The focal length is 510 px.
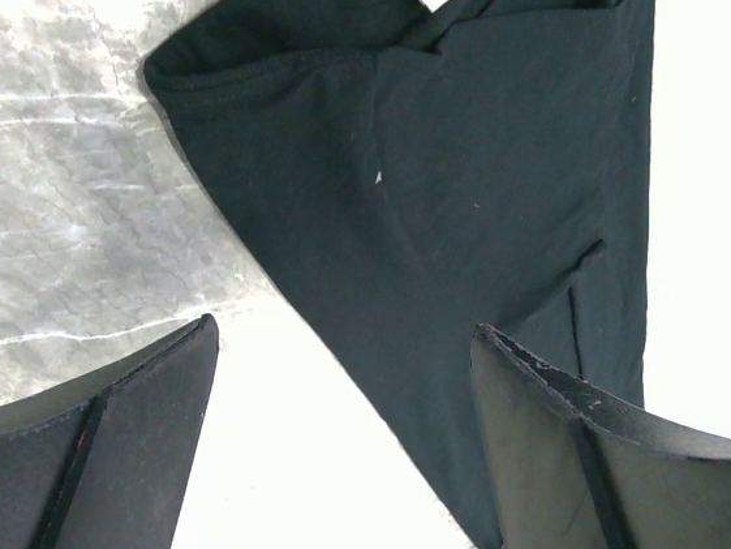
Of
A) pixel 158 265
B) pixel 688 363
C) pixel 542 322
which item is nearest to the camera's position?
pixel 158 265

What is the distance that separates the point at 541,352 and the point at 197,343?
0.393m

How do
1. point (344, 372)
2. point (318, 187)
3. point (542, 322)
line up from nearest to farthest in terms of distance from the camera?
1. point (318, 187)
2. point (344, 372)
3. point (542, 322)

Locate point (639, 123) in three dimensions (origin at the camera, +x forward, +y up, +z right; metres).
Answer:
(0.381, 0.114, 0.206)

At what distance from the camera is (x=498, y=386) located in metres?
0.121

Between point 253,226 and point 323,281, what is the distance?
0.185ft

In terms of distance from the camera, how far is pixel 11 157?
181 mm

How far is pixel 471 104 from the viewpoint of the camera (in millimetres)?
283

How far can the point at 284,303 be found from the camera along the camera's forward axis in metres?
0.280

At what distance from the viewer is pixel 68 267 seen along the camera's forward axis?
0.209m

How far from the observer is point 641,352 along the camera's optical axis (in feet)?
1.904

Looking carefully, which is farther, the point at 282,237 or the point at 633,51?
the point at 633,51

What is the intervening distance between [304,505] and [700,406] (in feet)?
2.202

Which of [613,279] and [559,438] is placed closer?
[559,438]

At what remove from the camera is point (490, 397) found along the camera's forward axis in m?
0.129

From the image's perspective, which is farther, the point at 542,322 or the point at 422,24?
the point at 542,322

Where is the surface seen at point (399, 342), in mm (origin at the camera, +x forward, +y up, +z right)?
(344, -45, 23)

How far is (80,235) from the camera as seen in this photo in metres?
0.206

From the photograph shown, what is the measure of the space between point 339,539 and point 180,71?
1.234ft

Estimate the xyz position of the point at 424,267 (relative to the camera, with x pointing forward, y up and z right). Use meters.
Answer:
(0.323, 0.004, 0.037)

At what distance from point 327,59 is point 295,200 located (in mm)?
69

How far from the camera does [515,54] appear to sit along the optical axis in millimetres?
283

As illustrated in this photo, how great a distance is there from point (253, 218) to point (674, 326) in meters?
0.607
